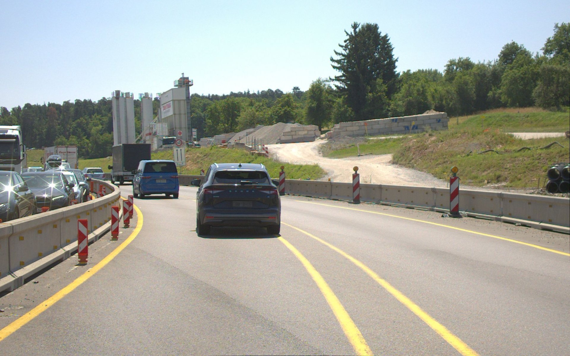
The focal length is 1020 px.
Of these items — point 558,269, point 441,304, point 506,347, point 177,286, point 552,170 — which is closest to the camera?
point 506,347

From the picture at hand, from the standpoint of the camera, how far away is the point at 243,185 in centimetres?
2117

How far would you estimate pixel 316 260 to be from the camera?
54.3 feet

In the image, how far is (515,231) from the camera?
23569 millimetres

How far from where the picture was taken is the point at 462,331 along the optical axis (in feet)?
31.1

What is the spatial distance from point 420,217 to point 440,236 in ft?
26.6

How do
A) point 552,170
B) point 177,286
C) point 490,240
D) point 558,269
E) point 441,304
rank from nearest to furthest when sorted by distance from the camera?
point 441,304 < point 177,286 < point 558,269 < point 490,240 < point 552,170

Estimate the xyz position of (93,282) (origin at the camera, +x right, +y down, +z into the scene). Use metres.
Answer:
(-2.49, 1.42, 13.39)

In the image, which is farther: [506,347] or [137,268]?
[137,268]

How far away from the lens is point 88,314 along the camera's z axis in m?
10.5

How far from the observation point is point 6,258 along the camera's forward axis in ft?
39.7

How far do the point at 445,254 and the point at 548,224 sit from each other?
7.32 meters

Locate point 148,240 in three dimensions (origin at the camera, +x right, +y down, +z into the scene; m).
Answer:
(-2.76, 1.34, 20.78)

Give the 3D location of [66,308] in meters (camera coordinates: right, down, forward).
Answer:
(-2.35, 1.44, 11.03)

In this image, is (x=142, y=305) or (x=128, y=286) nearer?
(x=142, y=305)

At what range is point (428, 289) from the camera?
12.7 m

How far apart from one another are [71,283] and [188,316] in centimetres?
346

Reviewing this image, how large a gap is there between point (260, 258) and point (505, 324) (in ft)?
24.5

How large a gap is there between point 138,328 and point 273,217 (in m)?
11.7

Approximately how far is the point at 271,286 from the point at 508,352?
4.92 meters

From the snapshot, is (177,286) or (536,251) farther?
(536,251)

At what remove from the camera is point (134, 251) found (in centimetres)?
1818

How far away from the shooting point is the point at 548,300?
11.6 m
